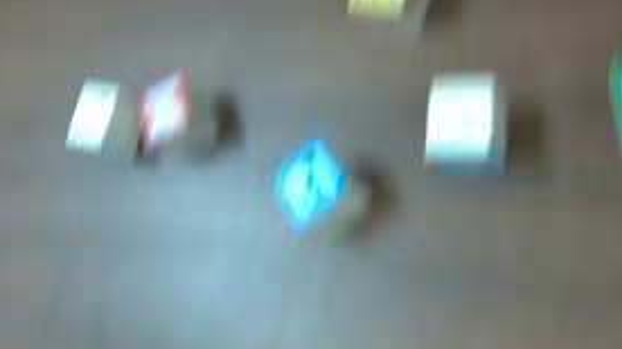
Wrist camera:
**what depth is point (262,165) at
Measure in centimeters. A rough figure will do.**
40 cm from the camera.

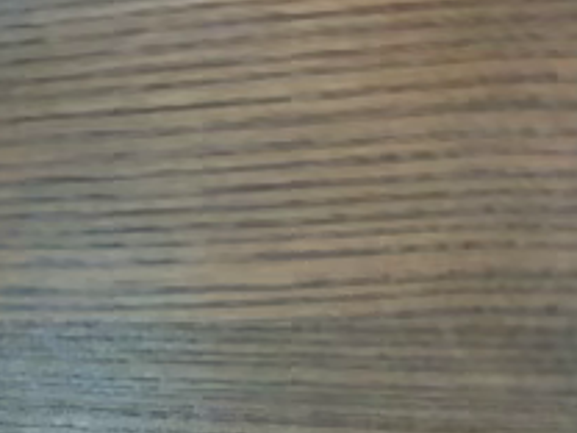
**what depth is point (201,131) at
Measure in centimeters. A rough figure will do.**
13 cm from the camera.

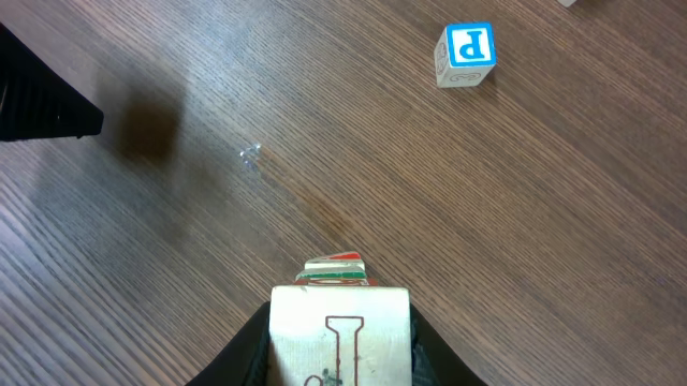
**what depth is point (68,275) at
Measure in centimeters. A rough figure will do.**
23 cm from the camera.

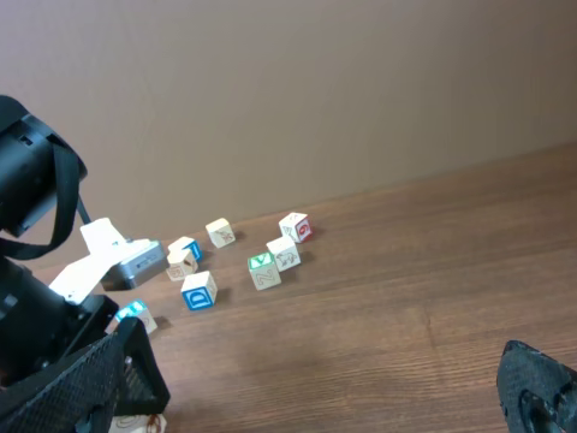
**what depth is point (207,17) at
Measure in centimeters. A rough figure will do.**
53 cm from the camera.

